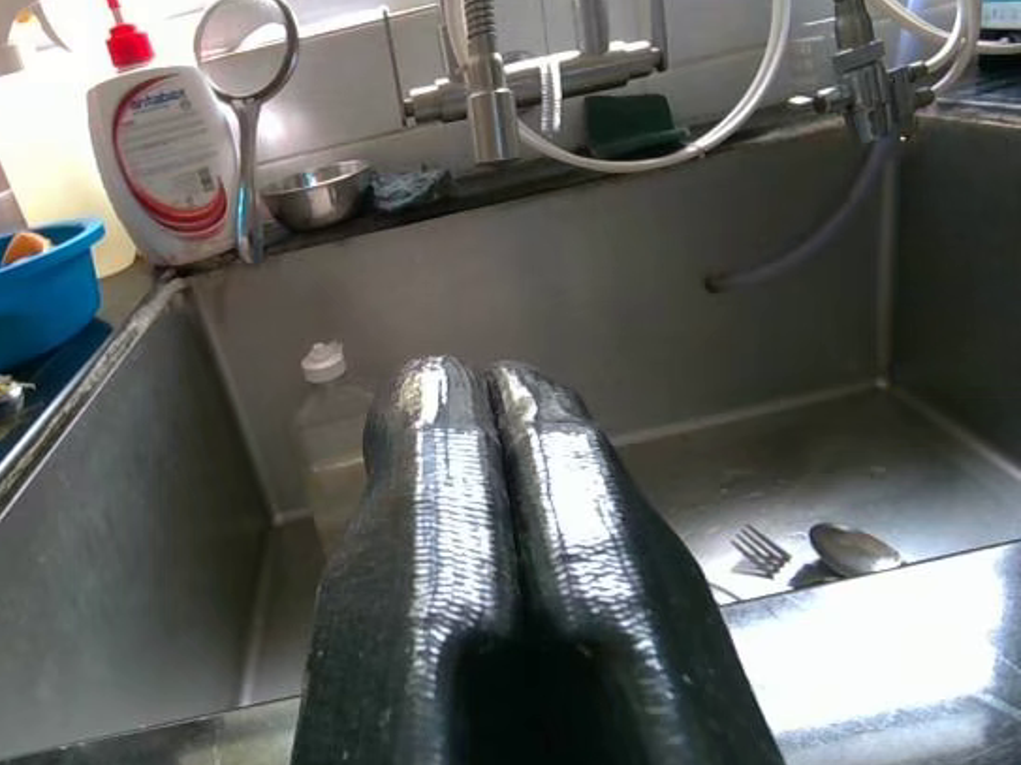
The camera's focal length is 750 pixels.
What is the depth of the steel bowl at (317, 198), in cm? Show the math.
Real size ≈ 7.5 cm
Opposite edges: (270, 211), (370, 184)
Size in the image = sqrt((370 - 270)^2 + (211 - 184)^2) = 104 px
Depth = focal length * real size / size in the image = 750 * 7.5 / 104 = 54.1 cm
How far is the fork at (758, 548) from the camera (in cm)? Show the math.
Real size ≈ 3.8 cm
Opposite edges: (739, 529), (779, 569)
Size in the image = sqrt((779 - 739)^2 + (569 - 529)^2) = 57 px
Depth = focal length * real size / size in the image = 750 * 3.8 / 57 = 50.0 cm
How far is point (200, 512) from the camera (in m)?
0.47
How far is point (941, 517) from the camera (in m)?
0.48
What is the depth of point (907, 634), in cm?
13.5
